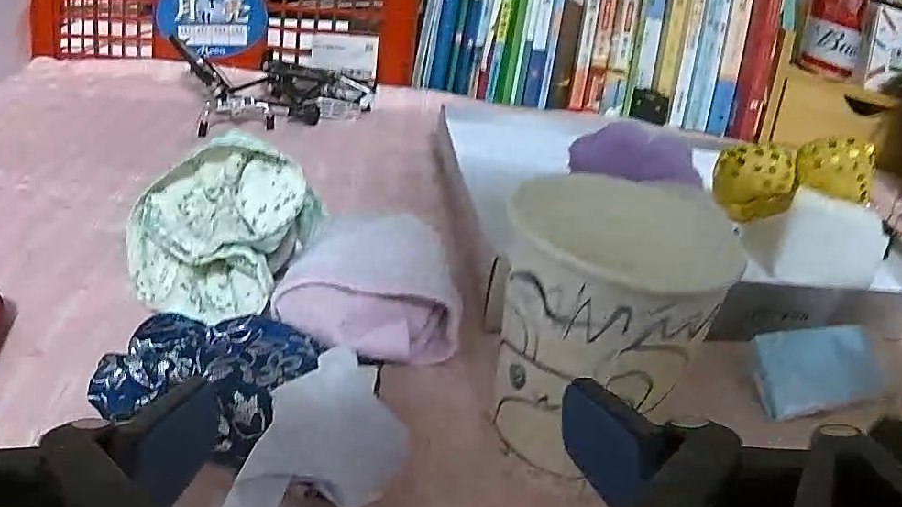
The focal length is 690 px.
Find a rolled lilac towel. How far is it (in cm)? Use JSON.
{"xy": [374, 296], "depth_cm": 25.3}
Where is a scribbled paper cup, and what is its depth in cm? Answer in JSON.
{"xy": [612, 305], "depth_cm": 17.1}
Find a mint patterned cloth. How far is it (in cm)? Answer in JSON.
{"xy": [218, 232], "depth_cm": 26.8}
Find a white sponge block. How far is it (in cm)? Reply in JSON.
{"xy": [823, 232], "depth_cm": 33.6}
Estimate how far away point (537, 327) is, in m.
0.190
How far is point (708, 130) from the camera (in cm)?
67.7
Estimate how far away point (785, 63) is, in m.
0.605
